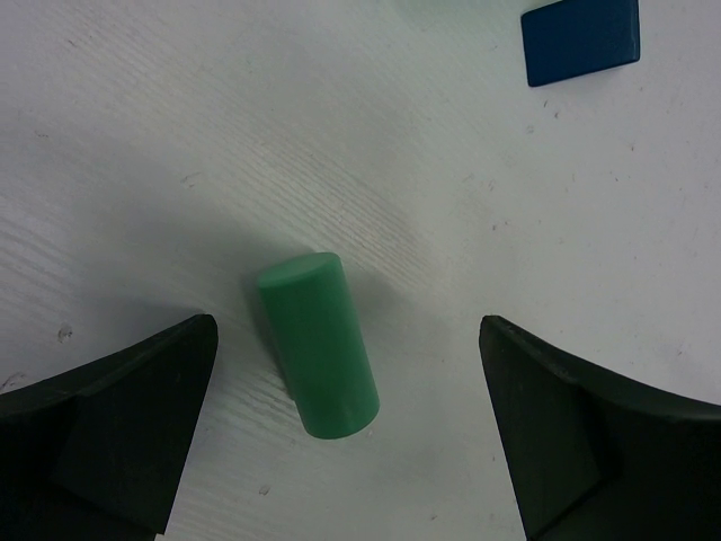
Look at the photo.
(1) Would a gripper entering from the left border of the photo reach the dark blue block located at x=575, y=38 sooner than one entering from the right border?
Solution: no
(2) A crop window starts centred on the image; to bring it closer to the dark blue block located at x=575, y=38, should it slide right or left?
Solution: right
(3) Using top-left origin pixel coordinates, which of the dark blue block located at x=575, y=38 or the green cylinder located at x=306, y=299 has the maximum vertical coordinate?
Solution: the green cylinder
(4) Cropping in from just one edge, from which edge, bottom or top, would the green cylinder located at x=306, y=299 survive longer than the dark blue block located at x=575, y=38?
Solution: top
